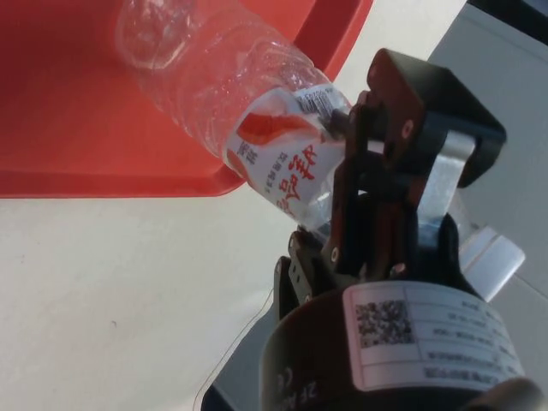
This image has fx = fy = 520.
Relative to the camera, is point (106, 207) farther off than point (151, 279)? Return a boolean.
false

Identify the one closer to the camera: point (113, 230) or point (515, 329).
point (113, 230)

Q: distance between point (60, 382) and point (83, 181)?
236 mm

